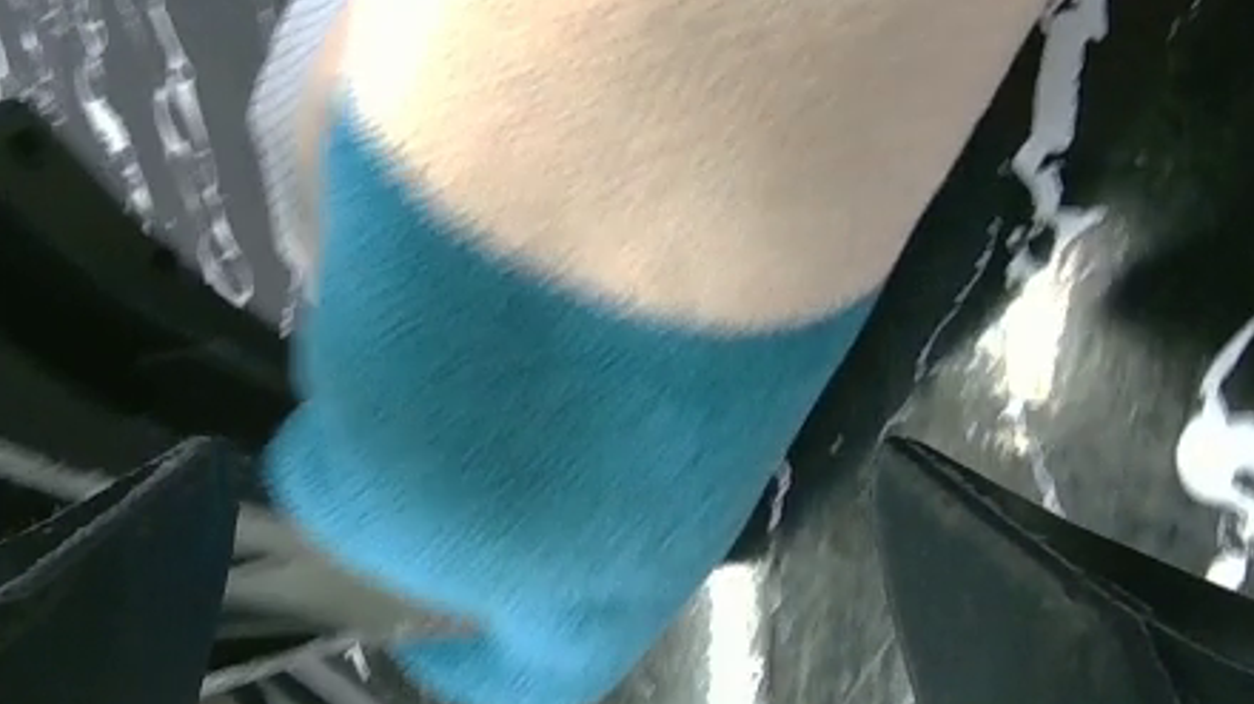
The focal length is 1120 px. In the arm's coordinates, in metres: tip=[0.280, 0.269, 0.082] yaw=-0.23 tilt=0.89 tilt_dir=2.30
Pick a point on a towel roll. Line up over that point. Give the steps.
Towel roll: pixel (668, 109)
Spot straight below the gripper: (835, 319)
Gap right in the image ≈ 0.019 m, ignoring height (the point only appears left of the landing spot because of the viewpoint)
Gap up in the image ≈ 0.052 m
Image right, in the arm's axes = (cos(yaw), sin(yaw)) = (cos(-0.23), sin(-0.23)) = (0.974, -0.228)
Image up, in the arm's axes = (-sin(yaw), cos(yaw)) = (0.228, 0.974)
Move = gap right × image right + gap up × image up = 0.019 × (0.974, -0.228) + 0.052 × (0.228, 0.974) = (0.030, 0.046) m
Target = tip + move = (0.280, 0.269) + (0.030, 0.046) = (0.310, 0.315) m
Distance to move = √(0.030² + 0.046²) = 0.055 m
Lined up already (within 0.02 m)? 0.055 ≥ 0.02, so no
